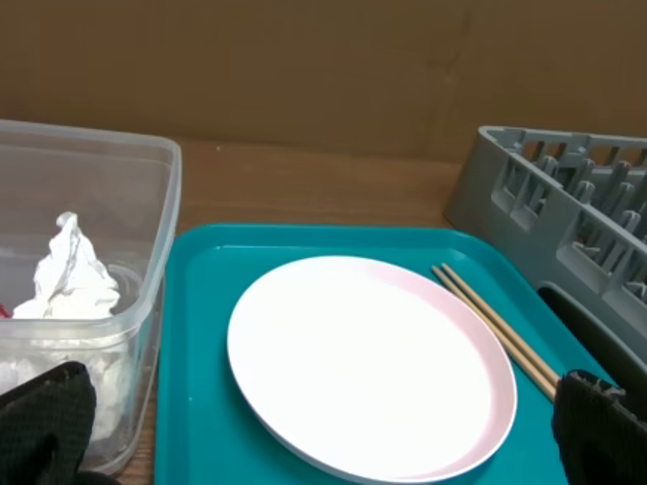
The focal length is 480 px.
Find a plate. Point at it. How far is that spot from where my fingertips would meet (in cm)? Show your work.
Where the fingertips would meet: at (321, 390), depth ≈ 9.5 cm
Plate: at (373, 371), depth ≈ 31.6 cm
Forward = object depth - fingertip depth = 31.6 - 9.5 = 22.1 cm
Right of the fingertips ≈ 3.2 cm
Down from the fingertips ≈ 6.6 cm
Straight-line distance = √(forward² + right² + down²) = √(22.1² + 3.2² + 6.6²) = 23.3 cm
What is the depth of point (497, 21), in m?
0.586
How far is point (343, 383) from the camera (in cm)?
30.4
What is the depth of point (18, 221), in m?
0.339
